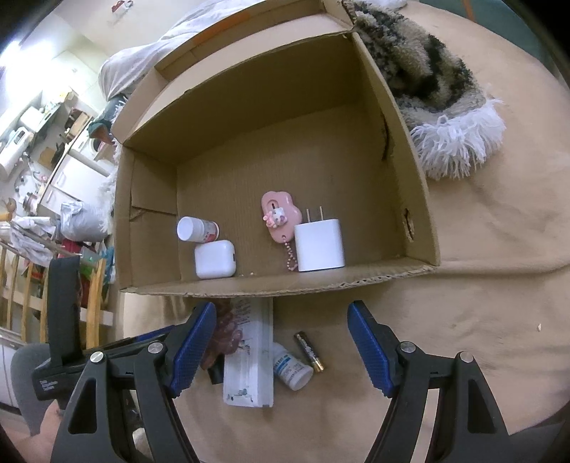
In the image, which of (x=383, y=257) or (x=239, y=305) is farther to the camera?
(x=239, y=305)

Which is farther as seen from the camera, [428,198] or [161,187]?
[161,187]

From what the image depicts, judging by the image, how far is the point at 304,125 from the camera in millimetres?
219

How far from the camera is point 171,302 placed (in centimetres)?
26.5

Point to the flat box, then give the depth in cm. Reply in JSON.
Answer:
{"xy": [251, 356], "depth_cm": 16.4}

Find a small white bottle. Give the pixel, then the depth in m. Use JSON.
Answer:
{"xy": [292, 370], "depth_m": 0.162}

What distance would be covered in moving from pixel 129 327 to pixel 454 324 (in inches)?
17.74

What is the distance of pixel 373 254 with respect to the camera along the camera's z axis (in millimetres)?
186

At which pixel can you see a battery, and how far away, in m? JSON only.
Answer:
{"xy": [309, 350], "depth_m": 0.178}

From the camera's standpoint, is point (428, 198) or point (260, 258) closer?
point (428, 198)

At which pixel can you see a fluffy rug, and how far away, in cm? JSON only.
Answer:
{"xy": [438, 89], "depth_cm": 15.5}

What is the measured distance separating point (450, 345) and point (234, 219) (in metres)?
0.257

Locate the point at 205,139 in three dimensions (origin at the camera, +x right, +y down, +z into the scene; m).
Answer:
(-0.098, -0.136, 0.240)

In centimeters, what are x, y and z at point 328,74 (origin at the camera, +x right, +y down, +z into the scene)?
(4.1, -15.9, 15.3)

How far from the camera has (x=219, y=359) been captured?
0.609 feet

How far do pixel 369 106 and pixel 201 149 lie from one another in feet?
0.703

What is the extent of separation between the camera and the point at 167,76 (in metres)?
0.252

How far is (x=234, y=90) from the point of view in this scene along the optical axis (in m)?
0.165

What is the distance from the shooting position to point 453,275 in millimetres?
149

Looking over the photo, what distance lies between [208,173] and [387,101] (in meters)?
0.232

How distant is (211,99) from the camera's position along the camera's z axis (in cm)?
17.2
